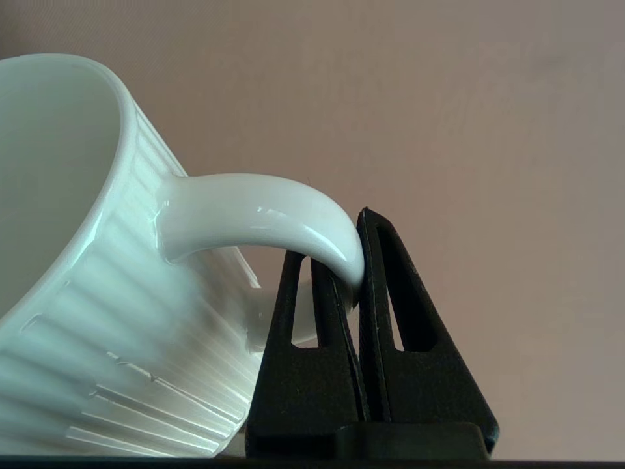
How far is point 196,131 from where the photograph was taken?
28.9 cm

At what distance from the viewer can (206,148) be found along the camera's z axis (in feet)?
0.966

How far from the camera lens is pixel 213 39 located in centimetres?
25.8

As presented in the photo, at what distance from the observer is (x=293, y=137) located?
287mm

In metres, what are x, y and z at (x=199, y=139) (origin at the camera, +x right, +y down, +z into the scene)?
(-0.079, -0.066, 0.292)

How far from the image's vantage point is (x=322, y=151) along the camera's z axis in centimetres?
29.3

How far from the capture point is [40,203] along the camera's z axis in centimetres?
12.4

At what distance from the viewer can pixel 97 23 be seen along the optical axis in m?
0.260

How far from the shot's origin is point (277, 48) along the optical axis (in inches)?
10.29

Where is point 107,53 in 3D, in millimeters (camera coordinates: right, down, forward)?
(-132, -117, 269)

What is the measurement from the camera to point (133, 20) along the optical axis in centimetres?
25.6
